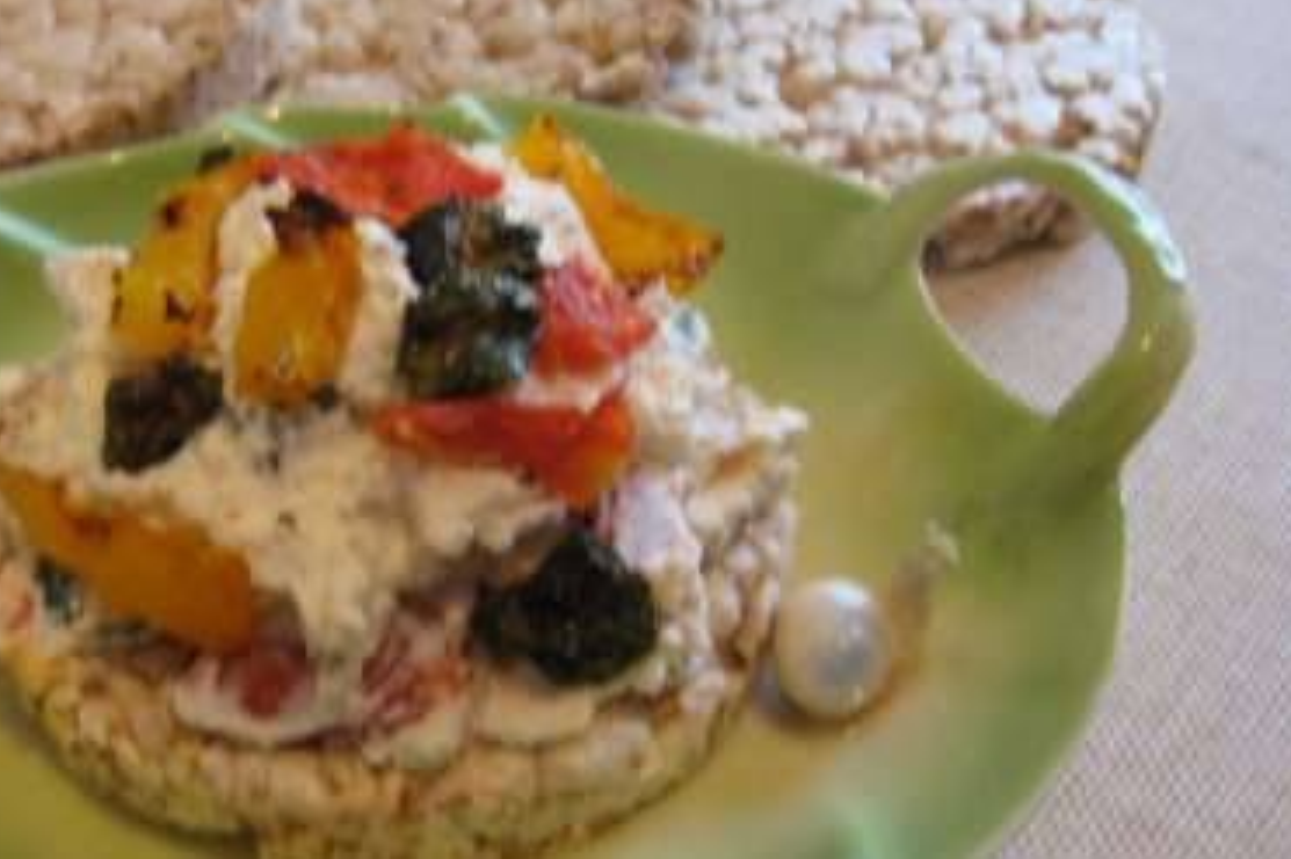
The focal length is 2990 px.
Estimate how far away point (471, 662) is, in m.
0.326
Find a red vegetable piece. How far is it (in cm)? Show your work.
Pixel: (520, 439)
Opposite edges: (374, 419), (628, 453)
Span in pixels = sqrt((628 - 374)**2 + (453 - 419)**2) = 256 px
True span ~ 2.7 cm
Distance = focal length * true span / span in pixels = 2990 * 2.7 / 256 = 31.5 cm
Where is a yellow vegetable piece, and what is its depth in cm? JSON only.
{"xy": [140, 565], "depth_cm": 32.2}
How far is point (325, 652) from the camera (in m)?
0.317
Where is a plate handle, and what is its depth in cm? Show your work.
Pixel: (1146, 321)
Opposite edges: (958, 161), (1160, 412)
Span in pixels = sqrt((1160 - 958)**2 + (412 - 161)**2) = 322 px
True span ~ 3.6 cm
Distance = focal length * true span / span in pixels = 2990 * 3.6 / 322 = 33.4 cm
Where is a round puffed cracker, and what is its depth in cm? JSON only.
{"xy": [1, 15], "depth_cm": 45.2}
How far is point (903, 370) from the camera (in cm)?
37.1
